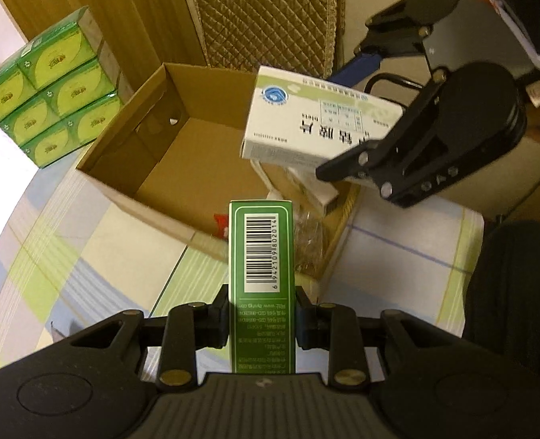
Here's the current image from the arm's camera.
depth of the point at (156, 146)
I need it in meters.
=> That's 0.456 m.
depth of the green medicine carton at (261, 260)
I need it in meters.
=> That's 0.134 m.
depth of the point at (94, 308)
I need it in meters.
=> That's 0.379 m.
depth of the point at (207, 58)
I need it in meters.
=> That's 0.851 m.
depth of the point at (449, 159)
I need it in meters.
=> That's 0.109 m.
depth of the point at (276, 286)
I need it in meters.
=> That's 0.131 m.
What's the range from the camera to the point at (219, 28), in meters?
=> About 0.737 m from the camera.
